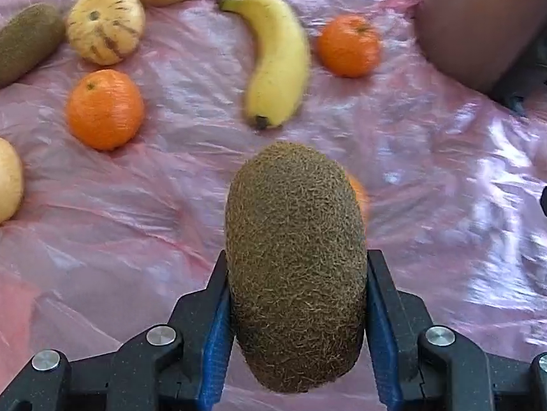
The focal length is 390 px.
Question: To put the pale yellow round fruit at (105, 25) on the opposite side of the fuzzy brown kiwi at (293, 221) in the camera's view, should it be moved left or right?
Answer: right

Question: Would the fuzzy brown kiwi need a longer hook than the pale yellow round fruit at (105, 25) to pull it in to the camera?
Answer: no

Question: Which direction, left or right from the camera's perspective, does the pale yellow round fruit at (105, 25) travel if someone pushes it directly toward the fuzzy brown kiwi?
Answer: right

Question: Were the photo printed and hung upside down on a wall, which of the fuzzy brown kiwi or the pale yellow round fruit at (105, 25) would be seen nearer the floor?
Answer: the pale yellow round fruit

